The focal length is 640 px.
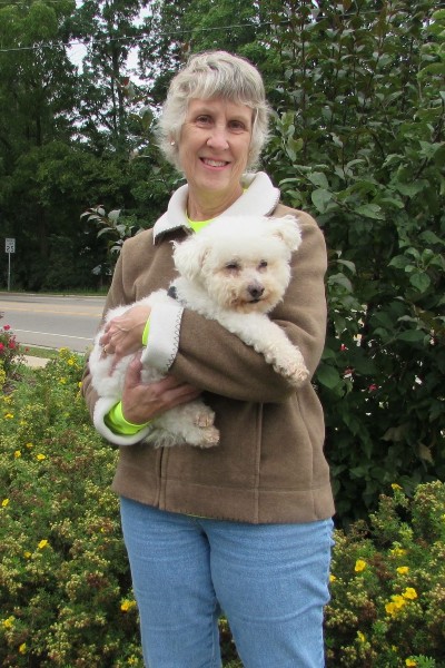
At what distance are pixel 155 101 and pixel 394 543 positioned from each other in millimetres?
3173

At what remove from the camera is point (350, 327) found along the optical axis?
3.00 m

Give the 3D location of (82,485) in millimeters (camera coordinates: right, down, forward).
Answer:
(-766, 833, 3527)

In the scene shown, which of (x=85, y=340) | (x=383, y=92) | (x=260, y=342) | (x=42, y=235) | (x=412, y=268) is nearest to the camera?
(x=260, y=342)

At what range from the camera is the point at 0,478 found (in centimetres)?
397

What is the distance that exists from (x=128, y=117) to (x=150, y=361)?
2.42 m

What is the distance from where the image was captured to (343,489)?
3.33 meters

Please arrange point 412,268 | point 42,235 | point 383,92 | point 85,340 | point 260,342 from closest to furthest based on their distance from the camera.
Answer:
point 260,342 < point 412,268 < point 383,92 < point 85,340 < point 42,235

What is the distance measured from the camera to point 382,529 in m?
3.01

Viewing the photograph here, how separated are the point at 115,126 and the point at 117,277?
109 feet

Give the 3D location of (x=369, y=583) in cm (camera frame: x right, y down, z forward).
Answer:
(60, 102, 263)

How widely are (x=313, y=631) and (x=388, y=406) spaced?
173 centimetres

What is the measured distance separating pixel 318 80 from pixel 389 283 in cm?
113

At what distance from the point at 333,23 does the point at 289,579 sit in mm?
2643

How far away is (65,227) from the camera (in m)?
34.6

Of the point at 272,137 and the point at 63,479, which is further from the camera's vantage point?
the point at 63,479

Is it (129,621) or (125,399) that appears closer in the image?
(125,399)

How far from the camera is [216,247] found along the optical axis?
1765mm

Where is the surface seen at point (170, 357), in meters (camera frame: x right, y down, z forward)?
(-0.13, 0.06, 1.57)

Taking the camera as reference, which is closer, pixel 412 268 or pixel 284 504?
pixel 284 504

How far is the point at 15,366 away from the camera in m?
8.37

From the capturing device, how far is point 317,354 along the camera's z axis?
161 centimetres

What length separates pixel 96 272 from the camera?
5.36 metres
